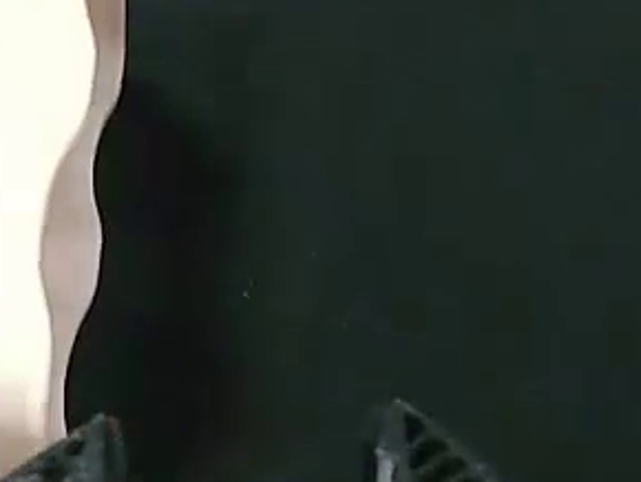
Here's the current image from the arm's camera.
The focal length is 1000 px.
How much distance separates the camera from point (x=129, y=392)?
About 25.0 centimetres
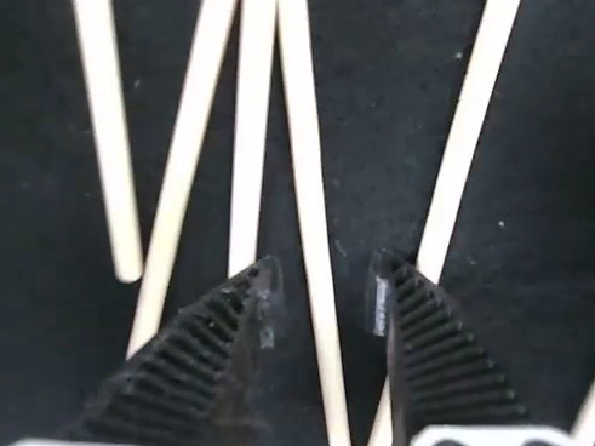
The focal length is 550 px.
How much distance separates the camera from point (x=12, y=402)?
About 15.5 centimetres
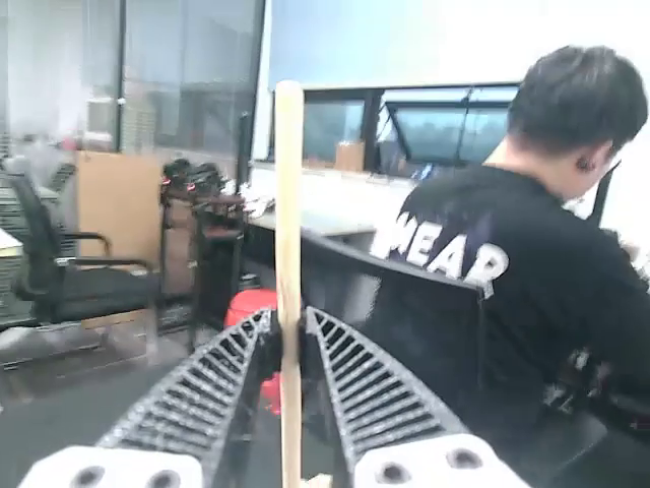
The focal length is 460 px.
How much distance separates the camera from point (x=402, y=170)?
About 281.1 centimetres
